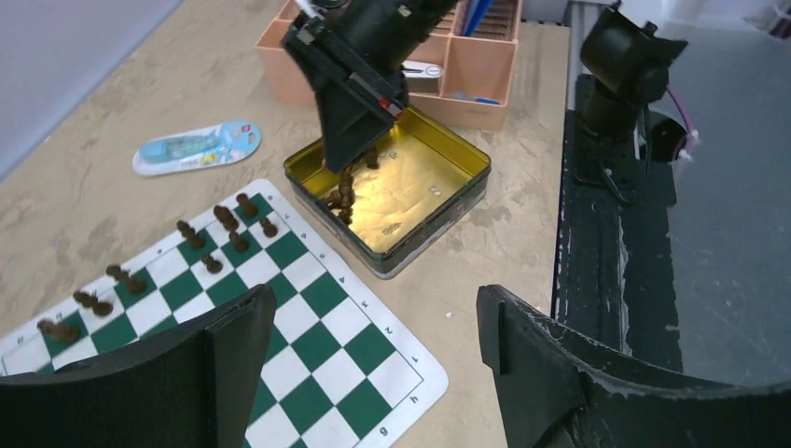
**Question:** Compute the depth of the shiny gold rectangular tin near column 419, row 193 in camera coordinates. A rough figure will do. Tell me briefly.
**Answer:** Close to 48 cm.

**Question:** Along the approach direction, how far is the board near column 353, row 382 past the fingertips? A rough figure will do. Tell me briefly.
**Answer:** Roughly 6 cm.

**Question:** To grab the small dark brown pawn near column 213, row 263, do I steer left or right? Tell me briefly.
**Answer:** Left for the small dark brown pawn near column 213, row 263.

**Question:** If the hand keeps moving straight where it points, how far until the fingertips are level with the small dark brown pawn near column 213, row 263? A rough figure will do. Tell me briefly.
**Answer:** I'd say 18 cm.

**Question:** Looking at the gripper, is the board near column 353, row 382 off to its left or its right? Tell me briefly.
**Answer:** Left, judging by the image.

